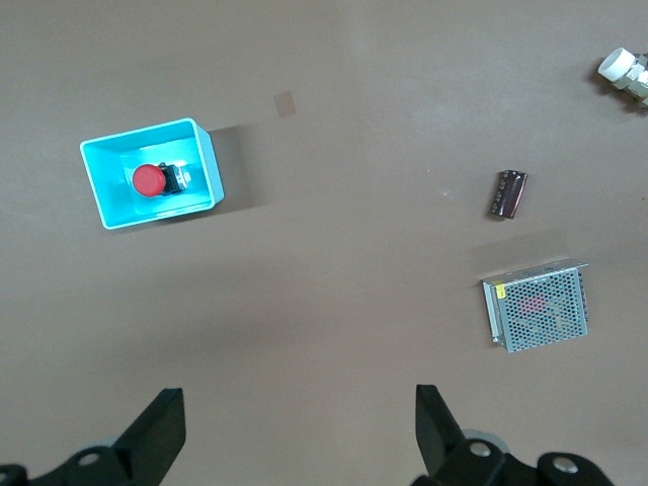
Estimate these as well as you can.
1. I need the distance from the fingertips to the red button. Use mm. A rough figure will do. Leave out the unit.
385
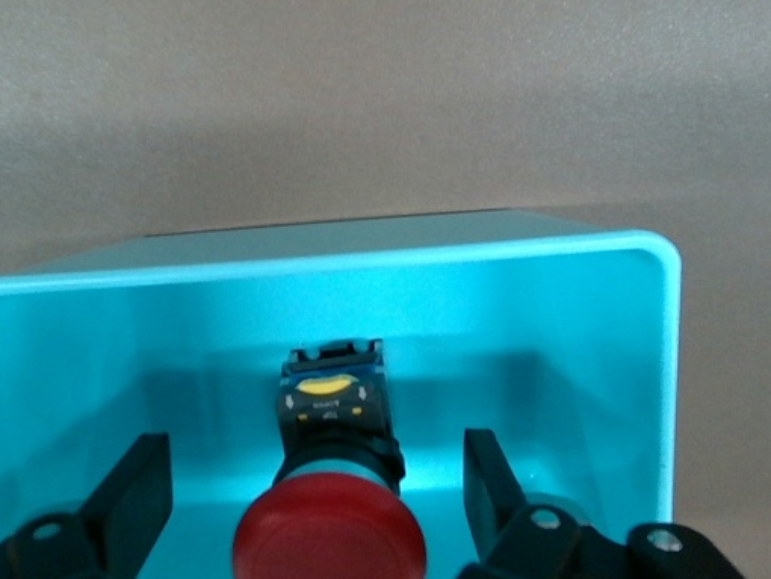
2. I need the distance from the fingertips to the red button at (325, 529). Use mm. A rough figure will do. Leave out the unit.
56
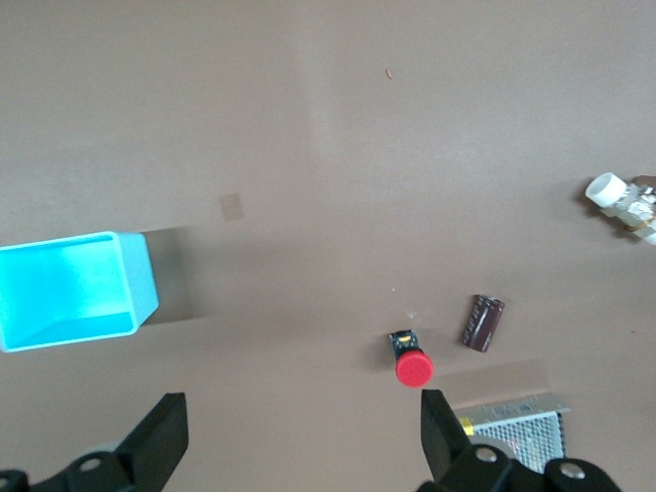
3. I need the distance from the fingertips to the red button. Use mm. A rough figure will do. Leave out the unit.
265
